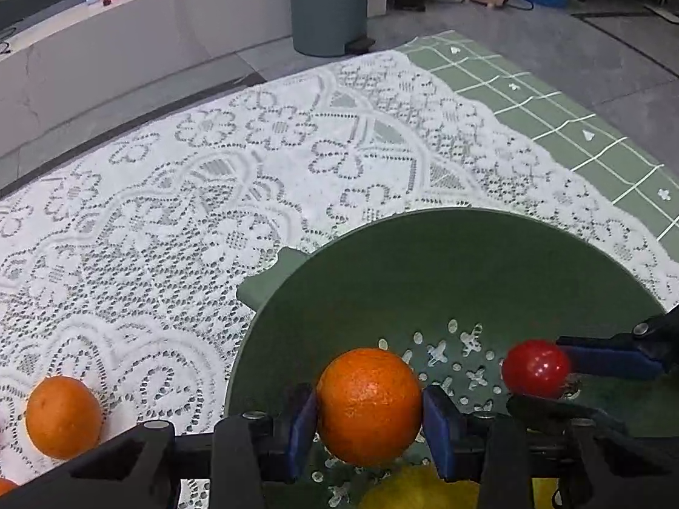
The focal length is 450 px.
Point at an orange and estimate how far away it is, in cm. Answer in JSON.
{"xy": [368, 405], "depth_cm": 14.2}
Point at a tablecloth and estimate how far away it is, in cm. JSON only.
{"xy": [159, 199], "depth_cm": 32.8}
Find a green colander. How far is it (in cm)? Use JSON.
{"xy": [468, 260], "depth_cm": 22.5}
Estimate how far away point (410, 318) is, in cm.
24.6
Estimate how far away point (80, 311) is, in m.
0.265
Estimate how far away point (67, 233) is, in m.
0.306
